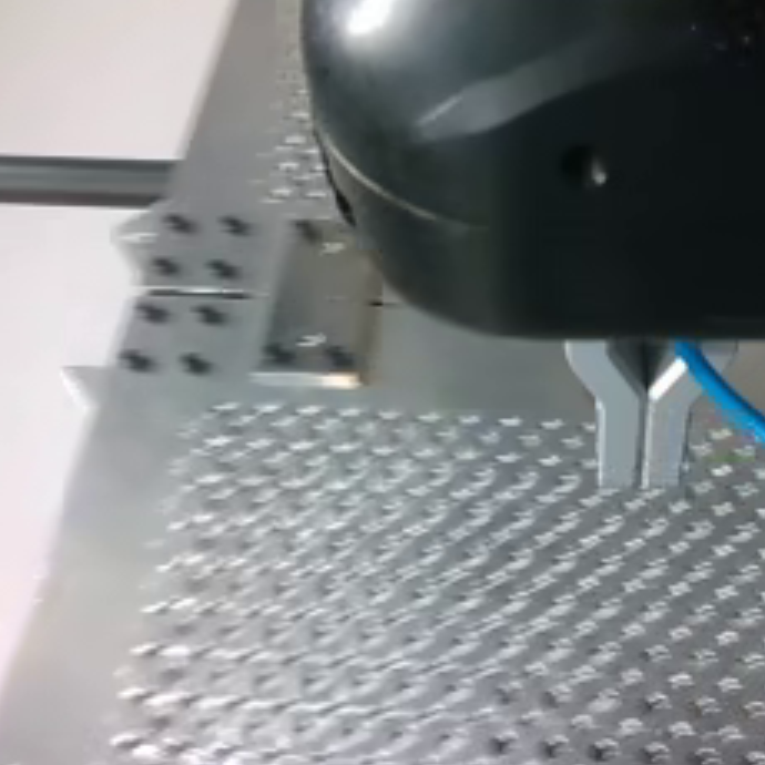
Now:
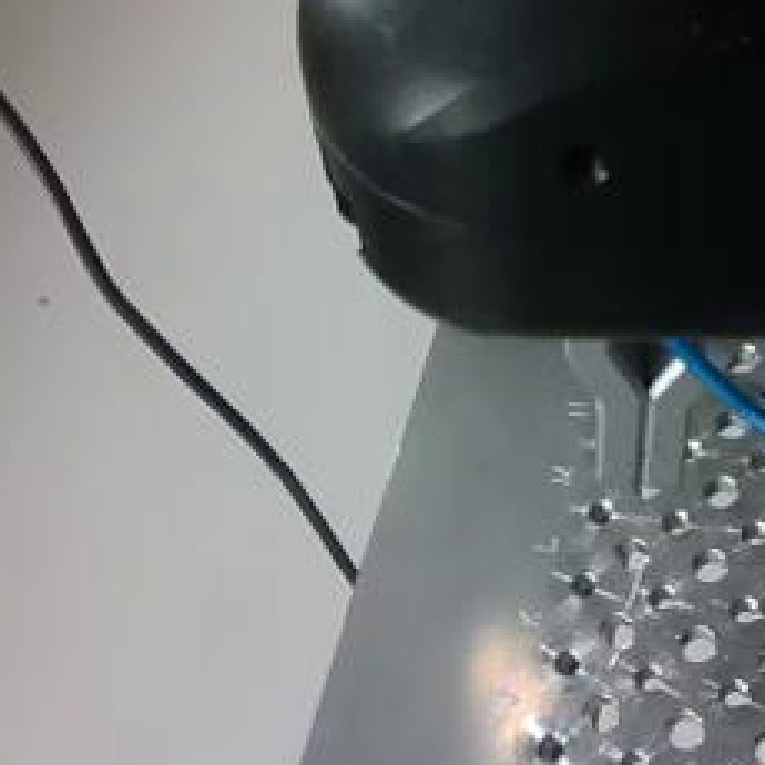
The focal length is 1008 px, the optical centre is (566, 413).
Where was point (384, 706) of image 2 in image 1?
out of view
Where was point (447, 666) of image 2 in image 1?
out of view
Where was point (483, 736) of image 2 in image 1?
out of view
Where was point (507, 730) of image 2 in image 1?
out of view
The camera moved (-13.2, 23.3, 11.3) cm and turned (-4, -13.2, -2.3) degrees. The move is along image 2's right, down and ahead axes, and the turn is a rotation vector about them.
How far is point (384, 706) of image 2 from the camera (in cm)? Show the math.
Match in image 1: out of view, so can't triangulate
Depth ≈ 25.3 cm
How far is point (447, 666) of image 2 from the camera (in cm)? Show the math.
Match in image 1: out of view, so can't triangulate
Depth ≈ 25.4 cm
